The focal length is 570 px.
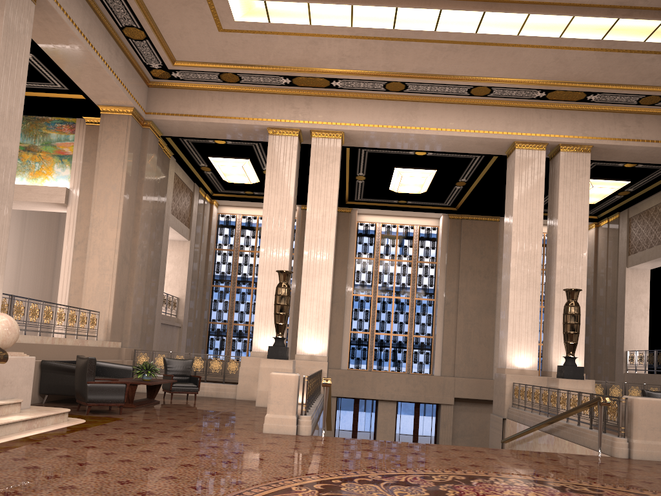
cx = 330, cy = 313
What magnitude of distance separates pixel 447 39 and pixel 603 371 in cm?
1250

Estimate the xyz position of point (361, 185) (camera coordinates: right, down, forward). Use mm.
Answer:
(980, -4012, 17793)

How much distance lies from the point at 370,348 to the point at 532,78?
1062cm

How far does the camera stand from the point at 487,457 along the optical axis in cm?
677

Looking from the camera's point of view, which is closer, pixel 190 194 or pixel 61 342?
pixel 61 342

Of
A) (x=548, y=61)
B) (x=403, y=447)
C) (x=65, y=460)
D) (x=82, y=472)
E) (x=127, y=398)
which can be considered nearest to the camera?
(x=82, y=472)

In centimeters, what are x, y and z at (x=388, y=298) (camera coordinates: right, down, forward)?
(210, -52, 2040)

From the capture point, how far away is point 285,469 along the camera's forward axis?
525 centimetres

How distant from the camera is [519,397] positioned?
11986mm

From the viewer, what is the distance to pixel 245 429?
7.85 meters

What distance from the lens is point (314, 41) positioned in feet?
37.2

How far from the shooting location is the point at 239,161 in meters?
16.1

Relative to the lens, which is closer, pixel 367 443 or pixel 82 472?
pixel 82 472

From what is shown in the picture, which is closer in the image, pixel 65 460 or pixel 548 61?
pixel 65 460

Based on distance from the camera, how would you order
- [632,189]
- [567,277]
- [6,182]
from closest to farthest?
[6,182], [567,277], [632,189]

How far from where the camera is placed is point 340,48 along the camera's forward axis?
11520 millimetres

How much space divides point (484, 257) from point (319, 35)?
10.9m

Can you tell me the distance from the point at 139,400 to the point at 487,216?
1411 centimetres

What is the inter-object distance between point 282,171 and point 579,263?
7164 millimetres

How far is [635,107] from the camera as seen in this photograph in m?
13.0

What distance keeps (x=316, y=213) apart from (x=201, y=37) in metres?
4.33

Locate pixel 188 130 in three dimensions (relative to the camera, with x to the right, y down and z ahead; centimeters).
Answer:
(-345, -446, 1386)

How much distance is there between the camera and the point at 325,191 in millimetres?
13269
